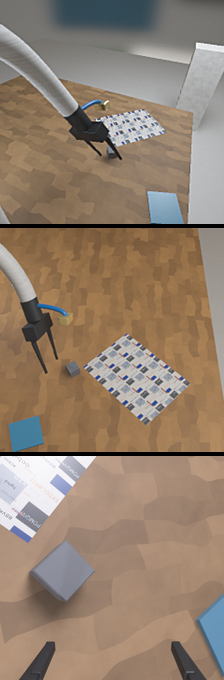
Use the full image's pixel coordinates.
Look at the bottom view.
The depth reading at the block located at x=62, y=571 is 17.2 centimeters.
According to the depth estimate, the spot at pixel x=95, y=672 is 21.7 centimeters from the camera.
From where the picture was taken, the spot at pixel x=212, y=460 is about 31.1 centimeters away.
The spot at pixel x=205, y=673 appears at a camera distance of 28.2 centimeters.
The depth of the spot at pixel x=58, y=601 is 20.5 centimeters.
